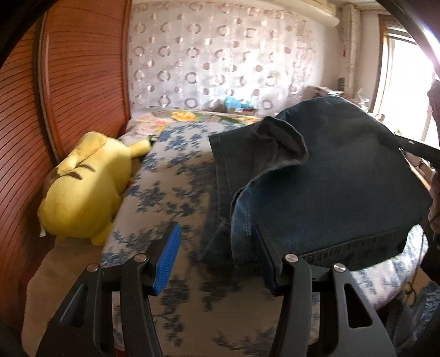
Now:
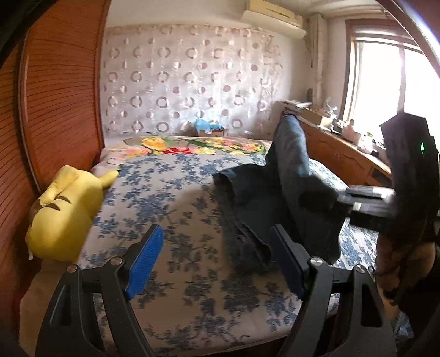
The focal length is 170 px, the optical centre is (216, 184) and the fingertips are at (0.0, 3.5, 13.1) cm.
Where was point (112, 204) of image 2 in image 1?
[154, 171]
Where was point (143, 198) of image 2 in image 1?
[194, 165]
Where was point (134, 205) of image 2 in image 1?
[184, 172]
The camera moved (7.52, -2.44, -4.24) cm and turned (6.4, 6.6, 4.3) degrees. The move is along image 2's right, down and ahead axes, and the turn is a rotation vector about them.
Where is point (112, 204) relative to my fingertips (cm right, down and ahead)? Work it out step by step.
Same point in image 1: (154, 171)
Lens distortion: too large to triangulate
Estimated depth: about 28.2 cm
Right of the camera: about -20.1 cm
Down from the camera: about 4.0 cm
Offset = (right, down, depth) - fingertips = (-20.1, 4.0, 28.2) - (0.0, 3.5, 13.1) = (-20.1, 0.5, 15.1) cm
Would closing now pinch that exact spot? no
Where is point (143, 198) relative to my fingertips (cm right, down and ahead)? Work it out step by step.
Same point in image 1: (194, 165)
Lens distortion: too large to triangulate
Estimated depth: about 31.1 cm
Right of the camera: about -14.4 cm
Down from the camera: about 2.8 cm
Offset = (right, down, depth) - fingertips = (-14.4, 2.8, 31.1) - (0.0, 3.5, 13.1) = (-14.4, -0.7, 18.0) cm
Would closing now pinch that exact spot? no
